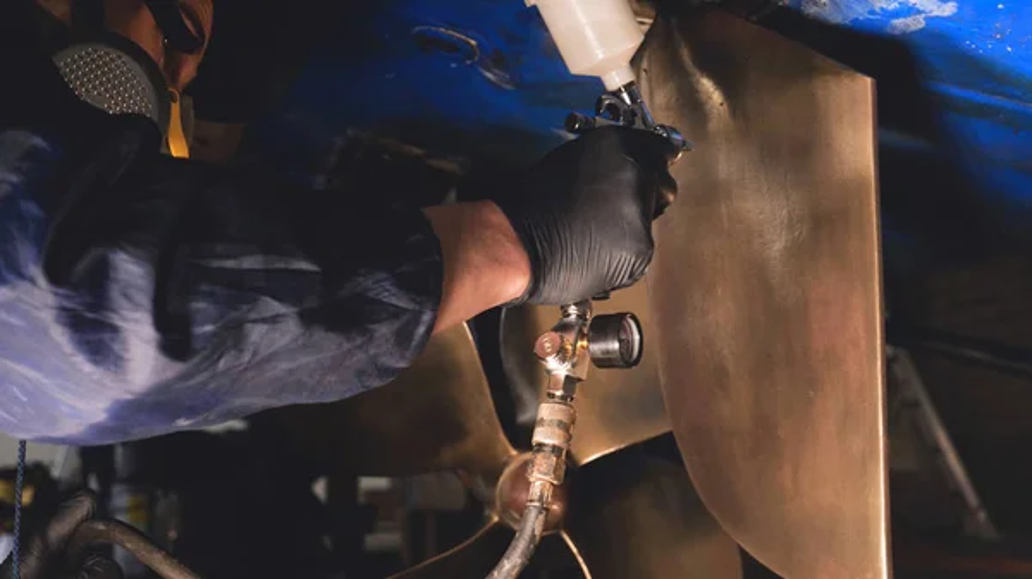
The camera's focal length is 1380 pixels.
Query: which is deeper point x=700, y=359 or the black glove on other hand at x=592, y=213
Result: point x=700, y=359
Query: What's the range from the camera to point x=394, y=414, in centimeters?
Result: 121.7 centimeters
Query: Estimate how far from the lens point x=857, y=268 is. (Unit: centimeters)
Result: 85.0 centimeters
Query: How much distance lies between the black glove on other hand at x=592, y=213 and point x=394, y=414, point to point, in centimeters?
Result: 44.2 centimeters
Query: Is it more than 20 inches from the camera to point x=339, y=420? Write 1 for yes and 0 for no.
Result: 1
